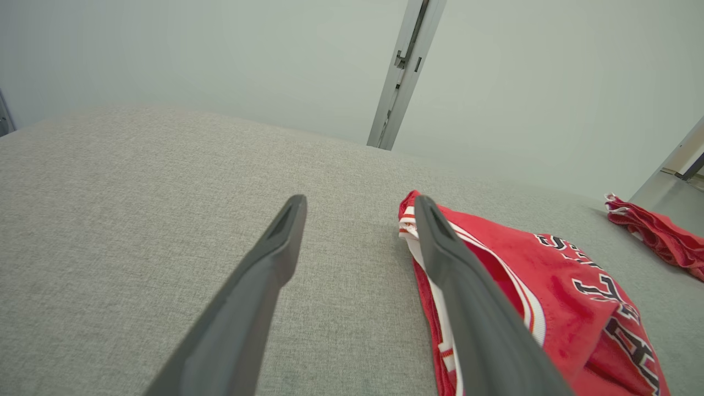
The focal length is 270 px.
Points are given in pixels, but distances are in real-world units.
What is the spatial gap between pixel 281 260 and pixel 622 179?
1.285m

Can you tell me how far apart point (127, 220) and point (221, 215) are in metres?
0.072

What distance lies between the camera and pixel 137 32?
572 millimetres

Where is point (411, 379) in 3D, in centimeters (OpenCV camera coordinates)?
(3.9, 12.6, 17.2)

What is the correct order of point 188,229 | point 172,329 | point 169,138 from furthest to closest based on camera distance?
point 169,138 → point 188,229 → point 172,329

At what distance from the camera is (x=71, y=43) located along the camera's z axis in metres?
0.567

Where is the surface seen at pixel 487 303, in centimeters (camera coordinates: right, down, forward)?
(3.1, 2.7, 6.1)

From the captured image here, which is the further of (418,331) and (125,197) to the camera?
(125,197)

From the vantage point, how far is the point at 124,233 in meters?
0.202

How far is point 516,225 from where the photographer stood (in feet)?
1.129

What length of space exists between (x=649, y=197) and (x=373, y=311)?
135.3cm

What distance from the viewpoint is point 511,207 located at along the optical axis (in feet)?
1.261

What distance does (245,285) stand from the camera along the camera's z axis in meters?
0.066

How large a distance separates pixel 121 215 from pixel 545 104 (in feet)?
3.097

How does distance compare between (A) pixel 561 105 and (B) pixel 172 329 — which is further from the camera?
(A) pixel 561 105

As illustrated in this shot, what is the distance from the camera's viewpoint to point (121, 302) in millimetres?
165

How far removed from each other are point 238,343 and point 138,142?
34.9 cm

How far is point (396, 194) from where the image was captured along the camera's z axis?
333 mm

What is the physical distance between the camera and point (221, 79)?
64.3cm

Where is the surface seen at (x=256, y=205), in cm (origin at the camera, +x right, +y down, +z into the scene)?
(-9.3, 1.7, 25.9)

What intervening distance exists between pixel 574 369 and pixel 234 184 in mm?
315

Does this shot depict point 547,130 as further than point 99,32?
Yes

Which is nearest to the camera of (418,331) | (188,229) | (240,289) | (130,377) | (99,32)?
(240,289)
